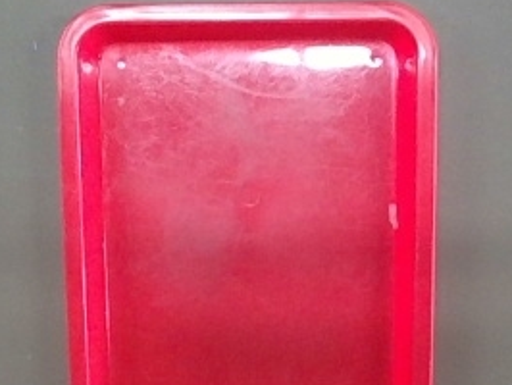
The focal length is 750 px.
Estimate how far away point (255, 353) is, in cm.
57.0
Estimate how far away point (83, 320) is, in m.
0.545
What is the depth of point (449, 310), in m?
0.566
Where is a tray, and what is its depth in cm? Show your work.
Position in the image: (245, 270)
Edges: (64, 231), (435, 231)
Span in the image = 435 − 64 = 371 px
Physical span ≈ 26.7 cm
Distance from the camera = focal length × physical span / span in the image = 750 × 26.7 / 371 = 54.0 cm
